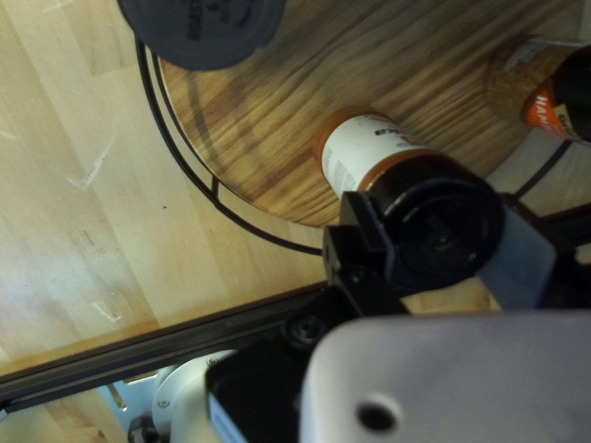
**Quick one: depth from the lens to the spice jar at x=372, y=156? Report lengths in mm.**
Its depth is about 170 millimeters.

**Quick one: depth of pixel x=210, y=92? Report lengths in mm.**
Its depth is about 223 millimeters.

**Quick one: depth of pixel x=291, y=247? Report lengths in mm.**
Its depth is about 297 millimeters.

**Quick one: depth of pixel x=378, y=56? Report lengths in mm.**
Its depth is about 233 millimeters.

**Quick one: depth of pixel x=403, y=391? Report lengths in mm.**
Its depth is about 70 millimeters.

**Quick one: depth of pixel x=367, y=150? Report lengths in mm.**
Its depth is about 176 millimeters.

